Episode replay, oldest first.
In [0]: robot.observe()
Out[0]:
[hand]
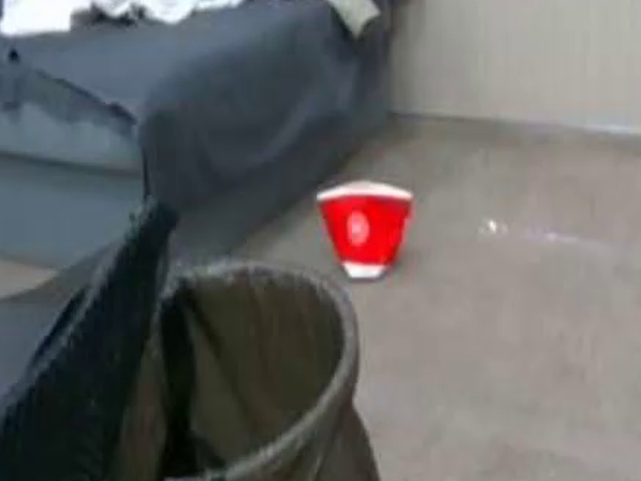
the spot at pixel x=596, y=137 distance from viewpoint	1.49 metres
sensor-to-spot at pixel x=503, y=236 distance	1.21 metres
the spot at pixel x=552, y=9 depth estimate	1.50 metres
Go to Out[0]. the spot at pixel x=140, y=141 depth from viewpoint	1.06 metres
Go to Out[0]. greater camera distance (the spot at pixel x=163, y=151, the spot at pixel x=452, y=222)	the spot at pixel x=452, y=222
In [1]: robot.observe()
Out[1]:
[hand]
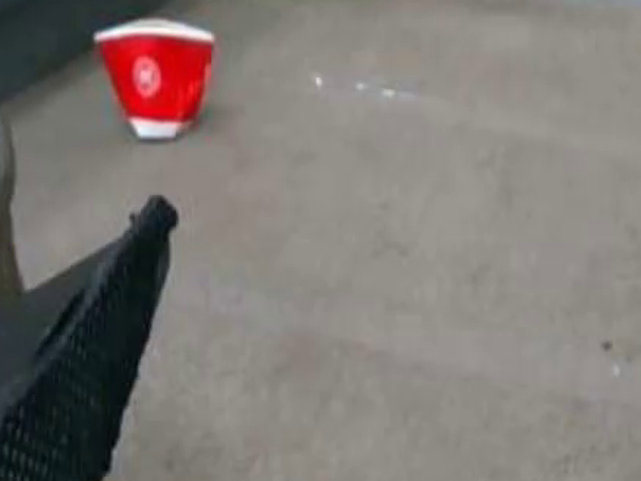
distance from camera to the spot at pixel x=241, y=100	1.07 metres
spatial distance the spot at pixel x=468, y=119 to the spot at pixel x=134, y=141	0.45 metres
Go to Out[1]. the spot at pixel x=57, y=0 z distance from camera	1.14 metres
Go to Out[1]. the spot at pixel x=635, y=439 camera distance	0.55 metres
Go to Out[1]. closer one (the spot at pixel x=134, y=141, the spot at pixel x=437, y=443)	the spot at pixel x=437, y=443
